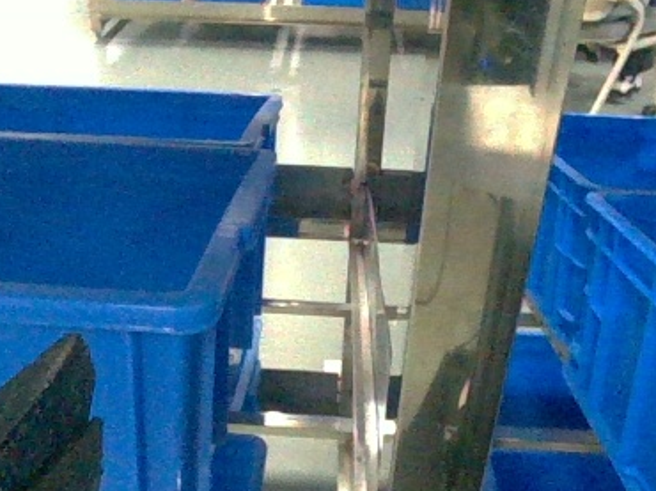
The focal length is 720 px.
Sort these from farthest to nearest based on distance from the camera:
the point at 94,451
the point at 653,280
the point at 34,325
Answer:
the point at 653,280, the point at 34,325, the point at 94,451

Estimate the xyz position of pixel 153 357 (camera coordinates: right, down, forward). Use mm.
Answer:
(-88, 56, 368)

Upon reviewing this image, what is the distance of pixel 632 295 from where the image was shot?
1.654ft

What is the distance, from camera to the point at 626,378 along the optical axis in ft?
1.661

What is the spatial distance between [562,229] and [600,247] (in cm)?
11.1

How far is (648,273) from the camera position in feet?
1.563

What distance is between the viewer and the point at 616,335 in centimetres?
53.1

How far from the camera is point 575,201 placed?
0.639 m

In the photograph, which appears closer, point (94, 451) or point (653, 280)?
point (94, 451)

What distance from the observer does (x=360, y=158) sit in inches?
40.25

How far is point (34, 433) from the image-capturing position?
0.282 ft

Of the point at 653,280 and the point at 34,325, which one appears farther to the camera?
the point at 653,280

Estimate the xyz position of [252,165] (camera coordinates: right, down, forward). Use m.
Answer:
(-0.071, -0.076, 0.675)

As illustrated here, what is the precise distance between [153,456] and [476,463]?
0.191m

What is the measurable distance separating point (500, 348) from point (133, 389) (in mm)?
200

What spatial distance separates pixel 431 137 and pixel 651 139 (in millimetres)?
927

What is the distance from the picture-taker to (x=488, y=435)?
276 mm

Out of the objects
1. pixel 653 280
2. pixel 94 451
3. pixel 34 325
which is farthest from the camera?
pixel 653 280

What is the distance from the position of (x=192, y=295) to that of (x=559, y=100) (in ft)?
0.702

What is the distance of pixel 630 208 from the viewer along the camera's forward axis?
23.16 inches

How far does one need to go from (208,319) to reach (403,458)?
0.122 m

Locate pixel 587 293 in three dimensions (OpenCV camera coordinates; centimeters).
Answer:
(20.5, 3.8, 56.9)
